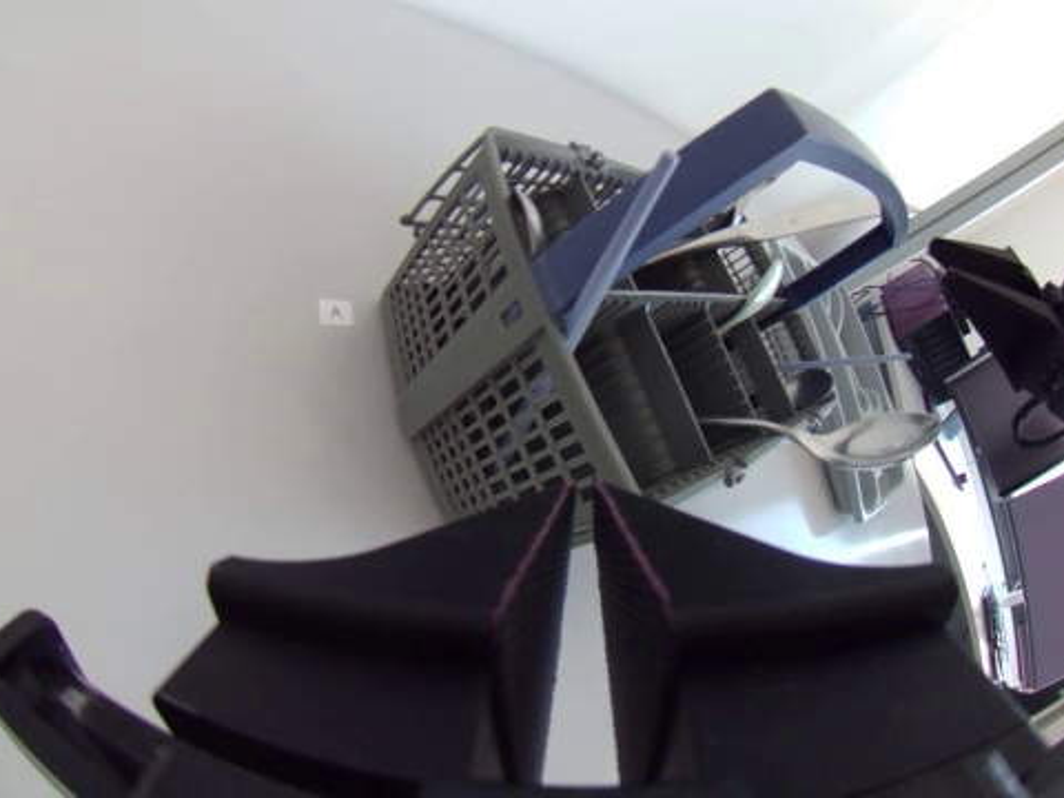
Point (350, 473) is 0.0 centimeters above the work surface.
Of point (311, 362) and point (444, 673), point (444, 673) is higher.
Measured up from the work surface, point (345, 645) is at 16.3 centimeters.
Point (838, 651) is 19.3 centimeters above the work surface.
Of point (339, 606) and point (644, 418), point (339, 606) is higher.
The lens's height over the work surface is 21.5 centimeters.
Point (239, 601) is 15.8 centimeters above the work surface.
